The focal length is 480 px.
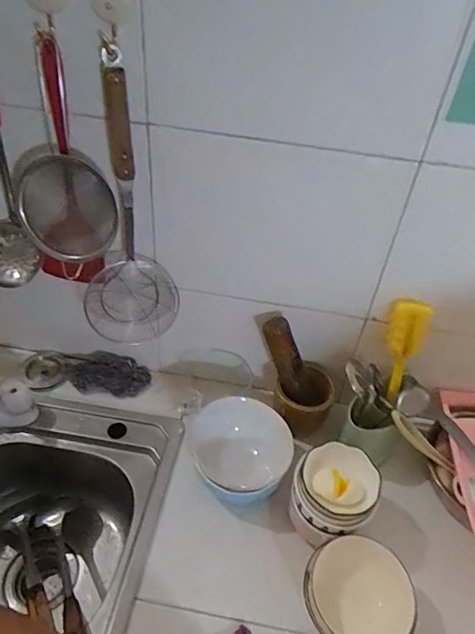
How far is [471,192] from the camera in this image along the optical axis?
58.1cm

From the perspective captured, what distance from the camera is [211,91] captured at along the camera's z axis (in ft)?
1.958

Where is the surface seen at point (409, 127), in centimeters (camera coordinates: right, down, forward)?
(29.5, -32.6, 81.9)

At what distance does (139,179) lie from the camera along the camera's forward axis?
58.3cm

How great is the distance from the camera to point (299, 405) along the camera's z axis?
29.45 inches

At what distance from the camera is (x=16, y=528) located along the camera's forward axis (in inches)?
29.35

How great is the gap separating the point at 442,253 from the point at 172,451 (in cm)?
48.7

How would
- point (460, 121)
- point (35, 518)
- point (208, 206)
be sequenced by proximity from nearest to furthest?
point (460, 121) → point (208, 206) → point (35, 518)

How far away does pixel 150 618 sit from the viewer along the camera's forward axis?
1.902ft

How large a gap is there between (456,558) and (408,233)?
45.6cm

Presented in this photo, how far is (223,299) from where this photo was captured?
76.0cm

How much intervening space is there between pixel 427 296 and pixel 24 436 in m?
0.660

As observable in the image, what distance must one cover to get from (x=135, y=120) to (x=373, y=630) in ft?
2.137

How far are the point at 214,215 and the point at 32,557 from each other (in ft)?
2.034

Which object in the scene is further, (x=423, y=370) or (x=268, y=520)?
(x=423, y=370)

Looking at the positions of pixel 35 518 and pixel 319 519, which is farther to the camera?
pixel 35 518

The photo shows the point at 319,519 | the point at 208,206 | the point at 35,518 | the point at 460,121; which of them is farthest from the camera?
the point at 35,518

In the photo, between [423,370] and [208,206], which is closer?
[208,206]

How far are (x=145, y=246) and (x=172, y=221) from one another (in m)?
0.054

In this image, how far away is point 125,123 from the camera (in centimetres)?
56.1

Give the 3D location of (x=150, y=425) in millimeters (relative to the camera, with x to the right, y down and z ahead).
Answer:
(-143, 177, 778)

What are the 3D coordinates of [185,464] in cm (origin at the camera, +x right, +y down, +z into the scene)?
(-7.9, 22.3, 72.2)

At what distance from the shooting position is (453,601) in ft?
2.051
